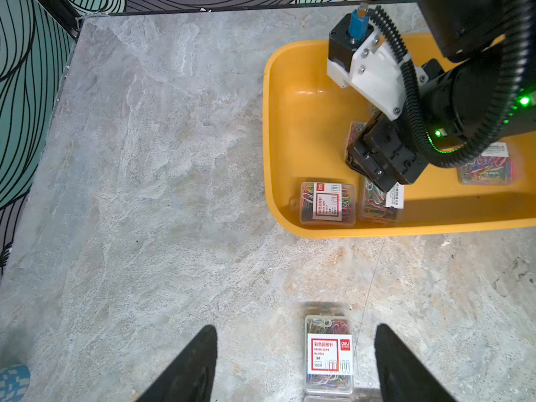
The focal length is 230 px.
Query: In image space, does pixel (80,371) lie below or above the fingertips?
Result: below
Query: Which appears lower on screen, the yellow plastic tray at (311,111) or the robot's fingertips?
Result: the robot's fingertips
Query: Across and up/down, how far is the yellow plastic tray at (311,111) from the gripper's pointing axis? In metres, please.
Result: right: 0.025 m; up: 0.052 m
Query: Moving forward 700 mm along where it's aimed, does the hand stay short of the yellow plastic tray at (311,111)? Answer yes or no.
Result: no
